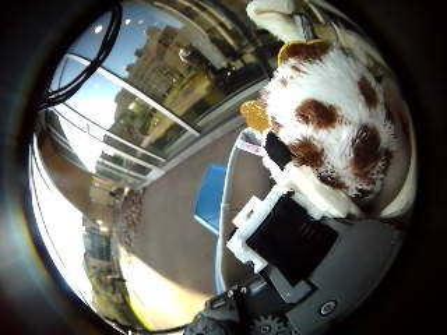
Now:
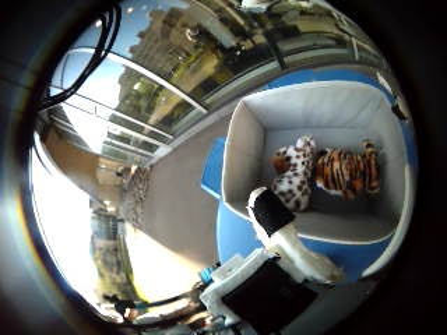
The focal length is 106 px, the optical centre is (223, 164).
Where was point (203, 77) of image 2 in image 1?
[195, 99]
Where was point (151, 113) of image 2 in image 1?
[145, 134]
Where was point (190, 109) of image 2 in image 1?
[182, 132]
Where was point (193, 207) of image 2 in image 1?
[187, 235]
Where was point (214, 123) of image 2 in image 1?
[207, 146]
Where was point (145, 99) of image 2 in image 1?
[140, 120]
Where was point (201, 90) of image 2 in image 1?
[193, 112]
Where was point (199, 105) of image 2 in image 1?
[190, 128]
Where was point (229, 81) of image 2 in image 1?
[220, 103]
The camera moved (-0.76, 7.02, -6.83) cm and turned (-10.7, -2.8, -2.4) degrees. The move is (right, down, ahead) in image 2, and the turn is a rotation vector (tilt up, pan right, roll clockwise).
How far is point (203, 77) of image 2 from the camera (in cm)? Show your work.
Same point in image 1: (195, 99)
Lens distortion: too large to triangulate
Depth: about 114.3 cm
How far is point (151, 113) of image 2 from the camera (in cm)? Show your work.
Same point in image 1: (145, 134)
Lens distortion: too large to triangulate
Depth: about 157.5 cm
